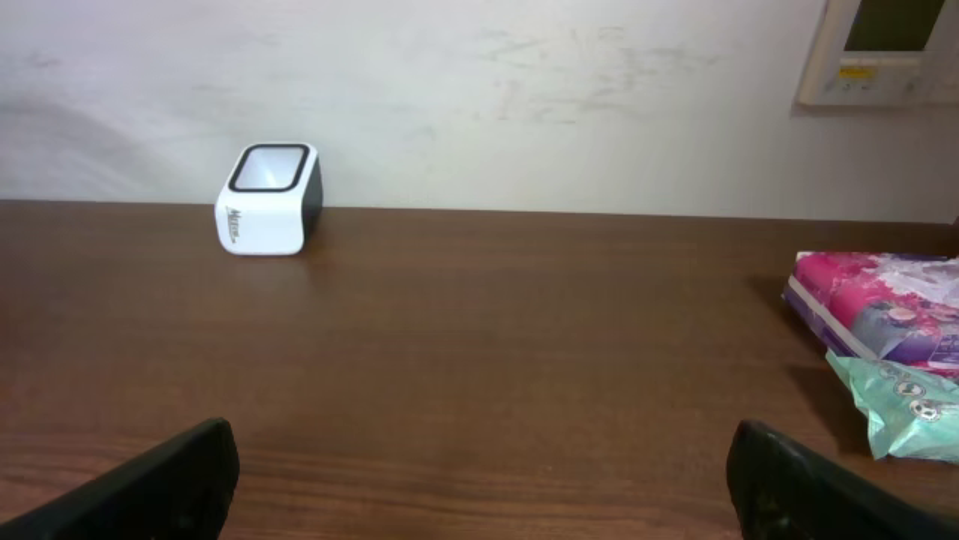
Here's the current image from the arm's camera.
Input: Compute the depth of the green wipes packet at <907, 399> in camera coordinates. A rough figure will do.
Output: 283 millimetres
Input: how far is the green wipes packet at <907, 399> off the gripper centerline, left or right? A rough figure will do.
Output: Right: 252 millimetres
